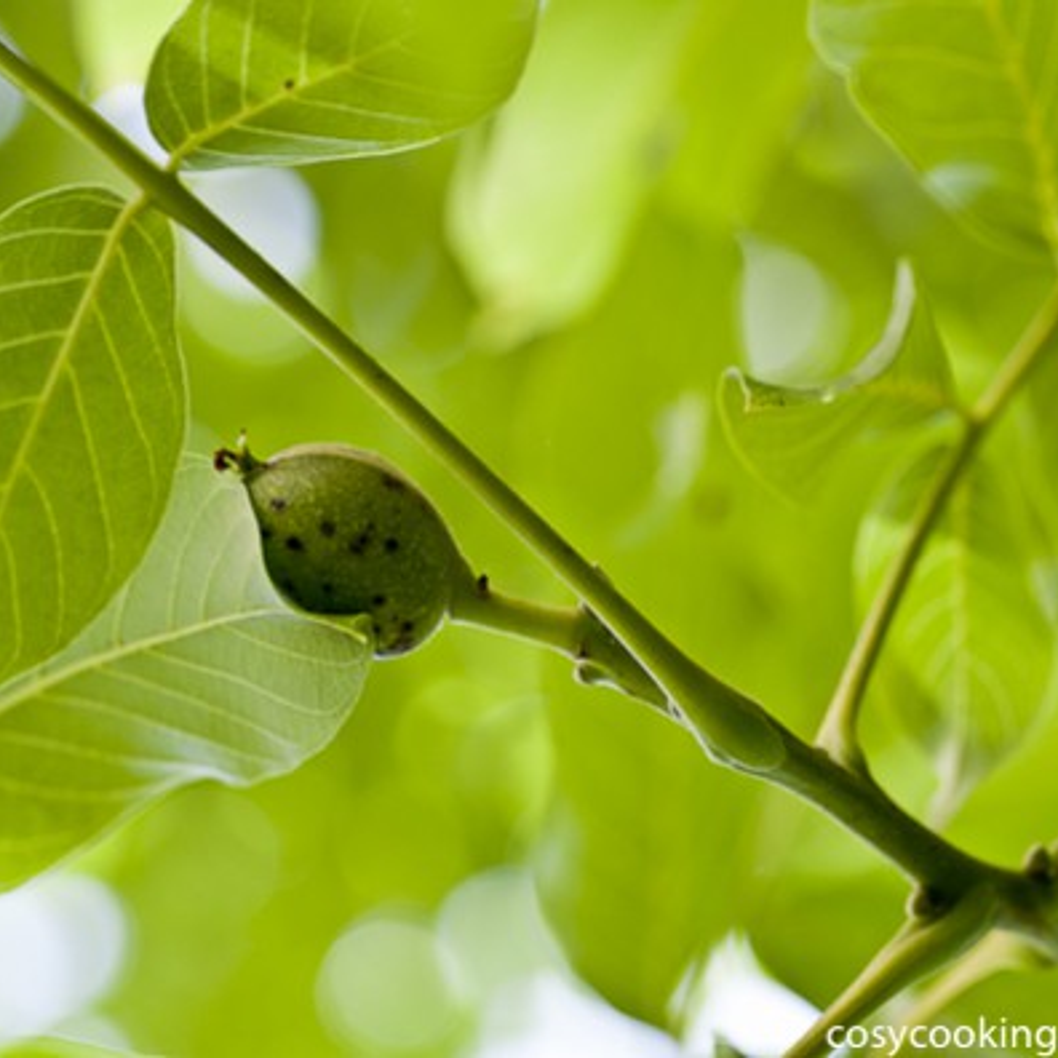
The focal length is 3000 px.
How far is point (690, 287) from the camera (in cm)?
48.6
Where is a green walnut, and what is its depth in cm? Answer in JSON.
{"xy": [354, 541], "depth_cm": 34.0}
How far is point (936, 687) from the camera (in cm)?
43.1
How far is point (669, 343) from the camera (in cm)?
48.8
